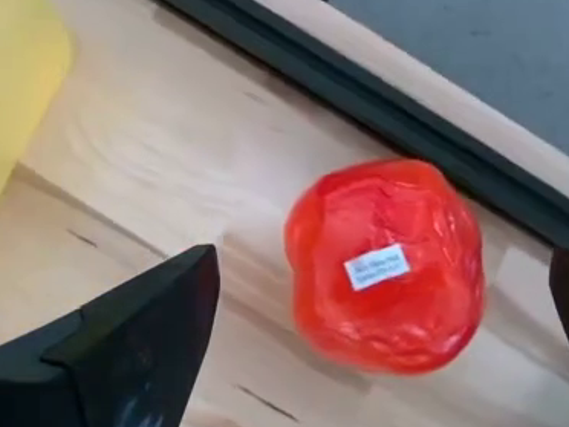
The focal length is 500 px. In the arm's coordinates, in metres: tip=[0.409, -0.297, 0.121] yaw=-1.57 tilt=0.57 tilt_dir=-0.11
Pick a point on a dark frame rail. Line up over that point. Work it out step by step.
Dark frame rail: pixel (487, 149)
Going straight down, the gripper lands at: (358, 275)
Gap right in the picture ≈ 0.062 m
Gap up in the picture ≈ 0.057 m
Picture right, in the arm's axes = (cos(yaw), sin(yaw)) = (cos(-1.57), sin(-1.57)) = (0.001, -1.000)
Picture up, in the arm's axes = (-sin(yaw), cos(yaw)) = (1.000, 0.001)
Move = gap right × picture right + gap up × picture up = 0.062 × (0.001, -1.000) + 0.057 × (1.000, 0.001) = (0.057, -0.062) m
Target = tip + move = (0.409, -0.297) + (0.057, -0.062) = (0.466, -0.359) m
Distance to move = √(0.057² + (-0.062)²) = 0.084 m
Lined up already (within 0.02 m)? 0.084 ≥ 0.02, so no
